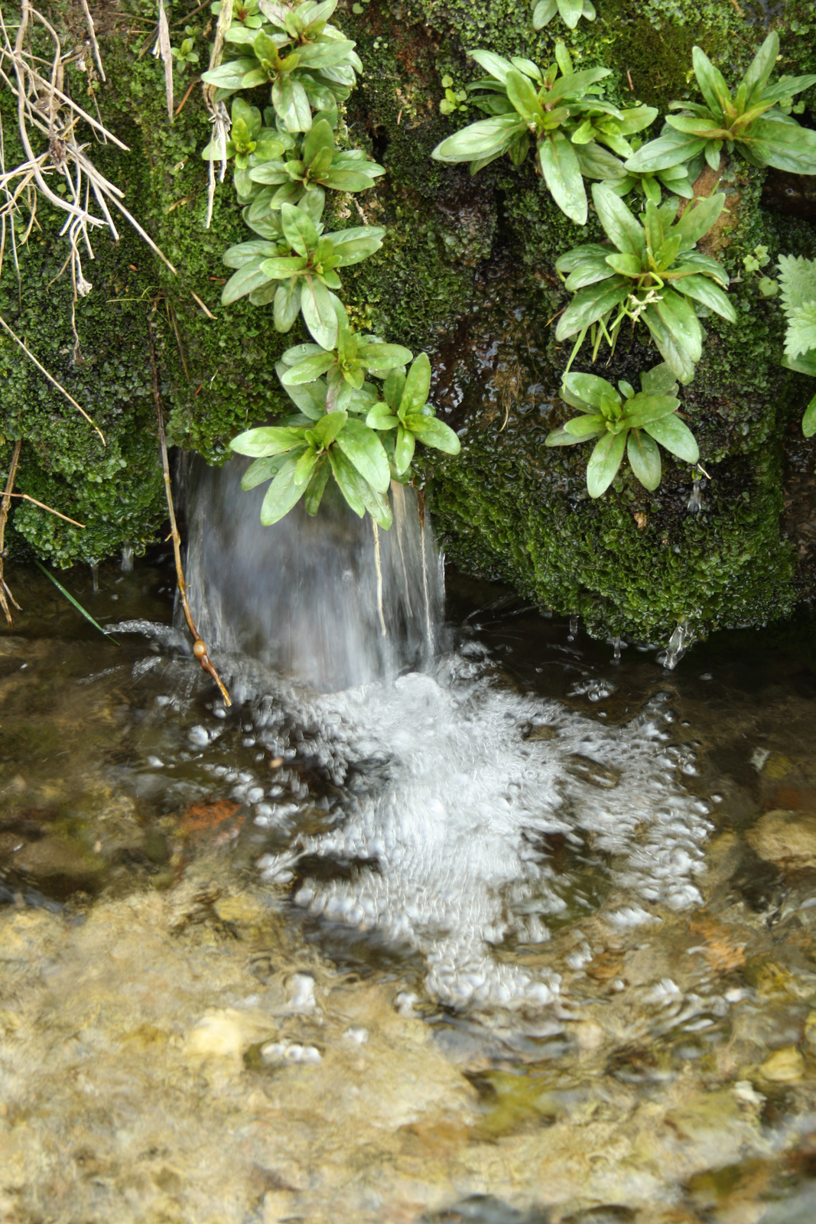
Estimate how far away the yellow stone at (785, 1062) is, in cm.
186.0
